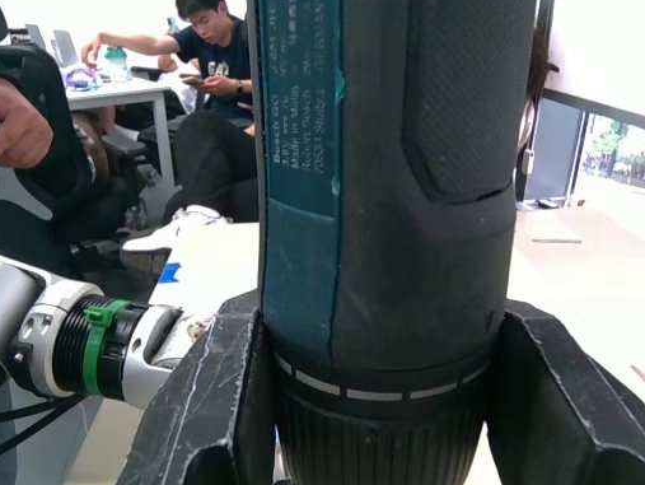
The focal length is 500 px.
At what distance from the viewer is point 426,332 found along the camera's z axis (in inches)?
2.61

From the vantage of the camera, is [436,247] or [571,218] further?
[571,218]

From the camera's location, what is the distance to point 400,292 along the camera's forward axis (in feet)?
0.209

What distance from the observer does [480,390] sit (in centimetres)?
7.6

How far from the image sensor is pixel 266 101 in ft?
0.214

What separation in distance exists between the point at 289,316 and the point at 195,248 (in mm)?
527

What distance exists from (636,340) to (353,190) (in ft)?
1.293

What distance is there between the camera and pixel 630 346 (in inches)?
14.19

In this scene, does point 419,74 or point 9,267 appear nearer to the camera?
point 419,74

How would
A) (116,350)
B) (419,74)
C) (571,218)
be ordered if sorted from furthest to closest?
1. (571,218)
2. (116,350)
3. (419,74)

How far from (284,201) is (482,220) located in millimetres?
26

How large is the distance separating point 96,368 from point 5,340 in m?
0.056

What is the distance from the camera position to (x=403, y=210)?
6.1 cm

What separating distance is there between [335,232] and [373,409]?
0.027 m

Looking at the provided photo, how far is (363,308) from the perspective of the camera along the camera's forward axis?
0.213 ft

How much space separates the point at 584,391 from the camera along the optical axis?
6.1cm

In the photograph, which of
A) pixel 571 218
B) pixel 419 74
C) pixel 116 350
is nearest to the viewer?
pixel 419 74

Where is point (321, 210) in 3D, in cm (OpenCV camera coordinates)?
(0.0, -0.4, 6.4)

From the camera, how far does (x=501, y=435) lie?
7.9 centimetres

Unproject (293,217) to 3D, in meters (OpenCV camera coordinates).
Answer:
(-0.004, -0.003, 0.067)

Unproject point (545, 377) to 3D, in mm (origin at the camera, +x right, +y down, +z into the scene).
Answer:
(30, 18, 65)

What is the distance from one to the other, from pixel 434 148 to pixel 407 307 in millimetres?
20

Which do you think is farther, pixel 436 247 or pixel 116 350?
pixel 116 350
